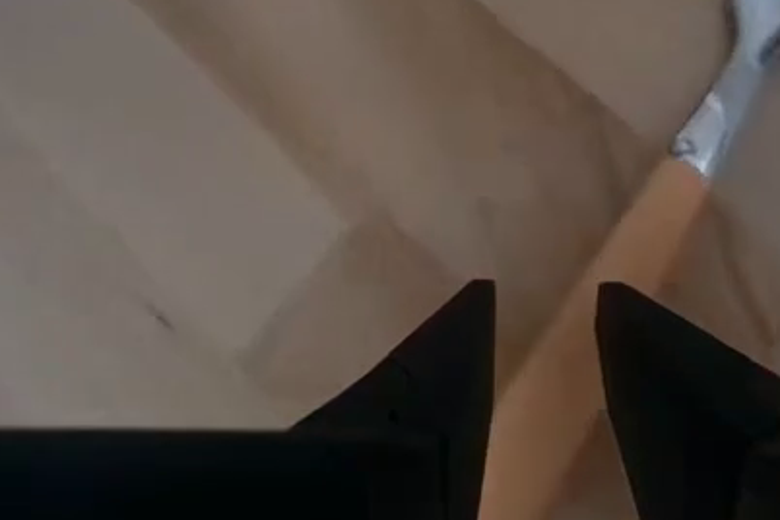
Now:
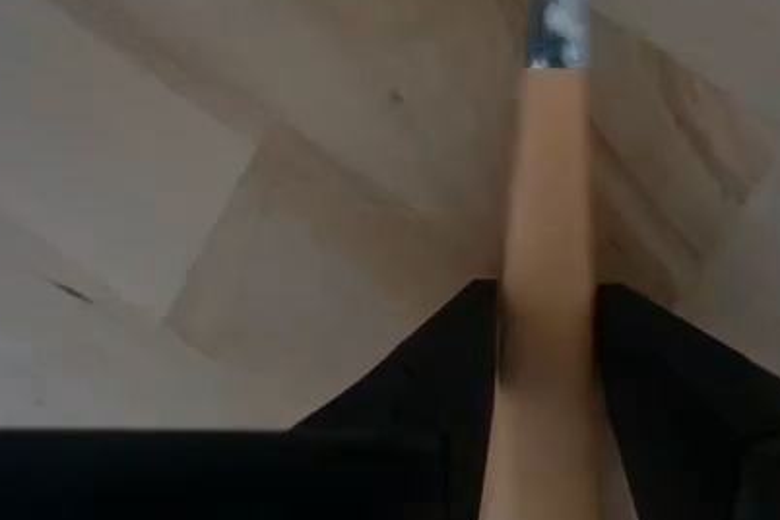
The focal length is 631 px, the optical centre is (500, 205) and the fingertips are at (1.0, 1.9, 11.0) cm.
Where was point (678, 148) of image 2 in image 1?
[724, 288]
